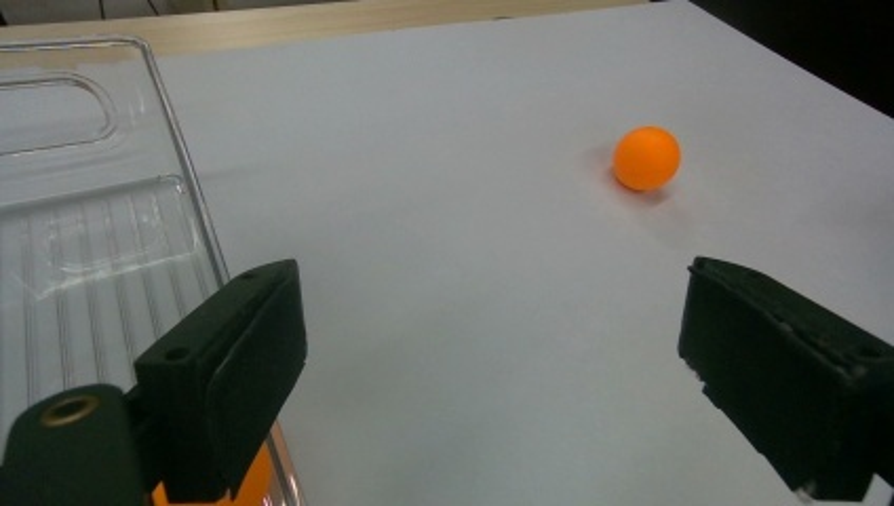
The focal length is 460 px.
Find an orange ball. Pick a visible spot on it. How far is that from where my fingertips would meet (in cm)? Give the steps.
Where the fingertips would meet: pixel (488, 279), depth ≈ 11.2 cm
Orange ball: pixel (646, 152), depth ≈ 27.2 cm
Ahead = object depth - fingertip depth = 27.2 - 11.2 = 16.0 cm
Right of the fingertips ≈ 10.9 cm
Down from the fingertips ≈ -6.6 cm
Total distance = √(ahead² + right² + down²) = √(16.0² + 10.9² + (-6.6)²) = 20.5 cm
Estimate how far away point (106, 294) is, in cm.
18.8
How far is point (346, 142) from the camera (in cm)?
27.3
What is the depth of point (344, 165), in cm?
26.0
